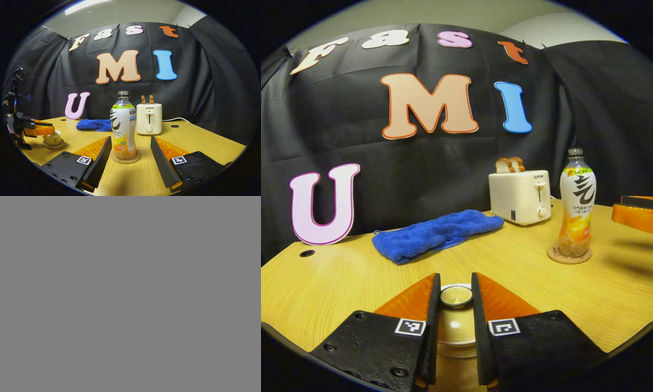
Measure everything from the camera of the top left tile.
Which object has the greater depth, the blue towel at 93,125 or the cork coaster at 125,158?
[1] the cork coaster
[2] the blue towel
[2]
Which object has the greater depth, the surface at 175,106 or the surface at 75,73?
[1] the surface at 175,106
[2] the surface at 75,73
[2]
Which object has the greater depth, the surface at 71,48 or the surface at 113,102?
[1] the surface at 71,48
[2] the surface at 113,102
[1]
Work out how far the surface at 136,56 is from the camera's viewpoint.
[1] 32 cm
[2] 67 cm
[2]
